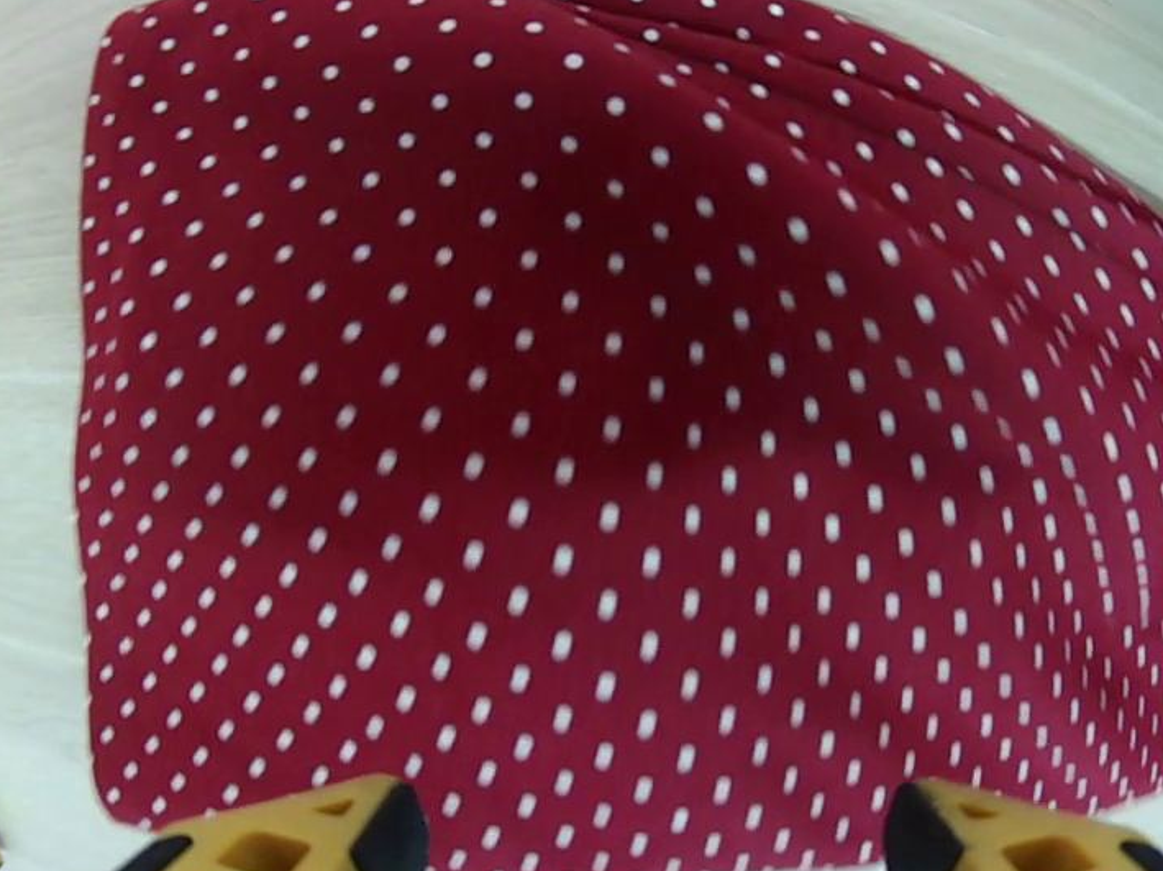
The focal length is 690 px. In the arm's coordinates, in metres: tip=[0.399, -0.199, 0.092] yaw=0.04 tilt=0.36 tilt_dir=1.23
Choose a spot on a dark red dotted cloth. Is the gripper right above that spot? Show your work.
Dark red dotted cloth: pixel (647, 424)
Going straight down, the gripper lands at: (611, 631)
Offset right in the image: about 0.009 m
Offset up in the image: about 0.051 m
Image right, in the arm's axes = (cos(yaw), sin(yaw)) = (cos(0.04), sin(0.04)) = (0.999, 0.040)
Image up, in the arm's axes = (-sin(yaw), cos(yaw)) = (-0.040, 0.999)
Move = offset right * image right + offset up * image up = 0.009 * (0.999, 0.040) + 0.051 * (-0.040, 0.999) = (0.007, 0.051) m
Target = tip + move = (0.399, -0.199) + (0.007, 0.051) = (0.406, -0.148) m
Distance to move = sqrt(0.007^2 + 0.051^2) = 0.051 m
Lined up (within 0.02 m)? 0.051 >= 0.02, so no
